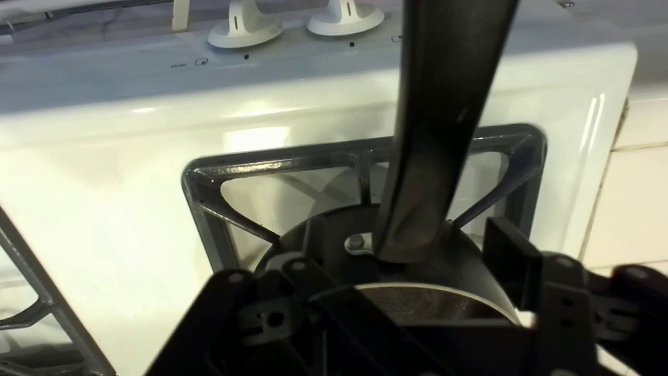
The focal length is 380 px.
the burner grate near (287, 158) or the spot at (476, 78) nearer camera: the spot at (476, 78)
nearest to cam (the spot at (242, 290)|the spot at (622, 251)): the spot at (242, 290)
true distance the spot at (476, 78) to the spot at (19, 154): 0.308 m
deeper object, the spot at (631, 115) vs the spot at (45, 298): the spot at (45, 298)
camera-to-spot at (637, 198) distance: 0.299 m
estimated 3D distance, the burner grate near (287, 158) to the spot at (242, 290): 0.177 m
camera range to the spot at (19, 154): 0.268 m
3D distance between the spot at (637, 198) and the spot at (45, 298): 0.498 m
